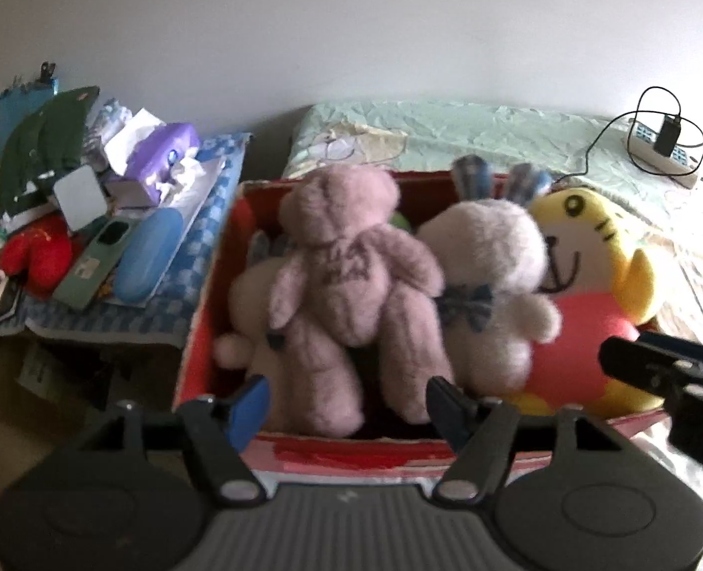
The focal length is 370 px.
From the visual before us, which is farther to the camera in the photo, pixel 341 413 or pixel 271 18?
pixel 271 18

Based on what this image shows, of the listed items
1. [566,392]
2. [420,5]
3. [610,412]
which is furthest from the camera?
[420,5]

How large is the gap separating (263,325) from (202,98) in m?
0.610

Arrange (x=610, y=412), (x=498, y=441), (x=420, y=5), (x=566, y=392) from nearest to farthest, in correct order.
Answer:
(x=498, y=441), (x=610, y=412), (x=566, y=392), (x=420, y=5)

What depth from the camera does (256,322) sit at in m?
0.223

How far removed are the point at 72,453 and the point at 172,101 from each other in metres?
0.762

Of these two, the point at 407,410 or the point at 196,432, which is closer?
the point at 196,432

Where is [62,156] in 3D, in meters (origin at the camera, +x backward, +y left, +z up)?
(-0.417, 0.444, 0.201)

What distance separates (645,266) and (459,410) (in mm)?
164

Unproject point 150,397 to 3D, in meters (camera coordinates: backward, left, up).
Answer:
(-0.713, 0.446, -0.246)

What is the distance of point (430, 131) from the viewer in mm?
541

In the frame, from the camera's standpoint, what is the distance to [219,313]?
0.749ft

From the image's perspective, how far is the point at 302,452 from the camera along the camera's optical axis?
0.543ft

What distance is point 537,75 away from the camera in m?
0.535

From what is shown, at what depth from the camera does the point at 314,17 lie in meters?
0.499

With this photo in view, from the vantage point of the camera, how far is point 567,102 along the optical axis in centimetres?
56.3

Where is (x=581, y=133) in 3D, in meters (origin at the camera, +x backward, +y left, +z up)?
(-0.531, -0.410, 0.274)

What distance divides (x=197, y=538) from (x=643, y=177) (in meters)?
0.693

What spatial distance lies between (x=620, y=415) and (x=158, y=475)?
0.211 metres

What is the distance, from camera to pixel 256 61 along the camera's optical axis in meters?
0.567

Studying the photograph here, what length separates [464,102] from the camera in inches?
23.51

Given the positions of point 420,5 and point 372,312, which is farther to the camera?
point 420,5

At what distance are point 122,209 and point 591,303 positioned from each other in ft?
2.010
